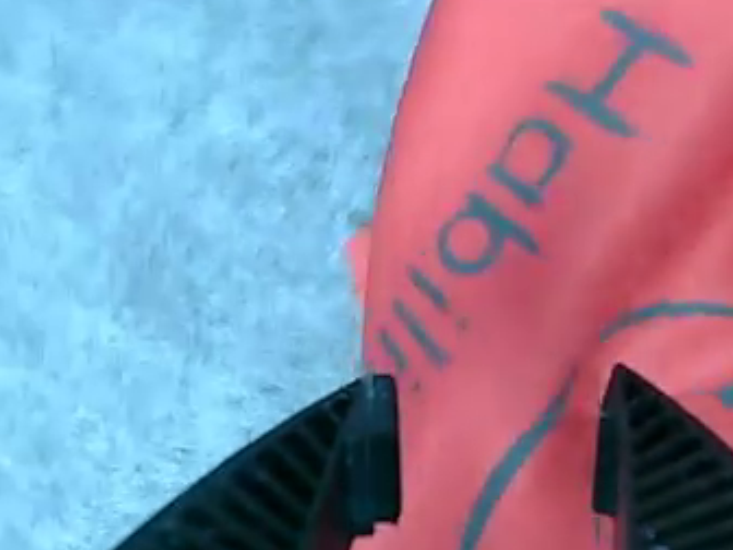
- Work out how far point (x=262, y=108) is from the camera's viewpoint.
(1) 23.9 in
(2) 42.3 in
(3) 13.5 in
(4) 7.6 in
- 4
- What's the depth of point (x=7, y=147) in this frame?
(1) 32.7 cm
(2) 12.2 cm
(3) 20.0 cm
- 3
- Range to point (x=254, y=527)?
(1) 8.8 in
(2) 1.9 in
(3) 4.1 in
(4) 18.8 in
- 3
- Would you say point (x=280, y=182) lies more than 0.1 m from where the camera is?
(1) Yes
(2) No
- 1
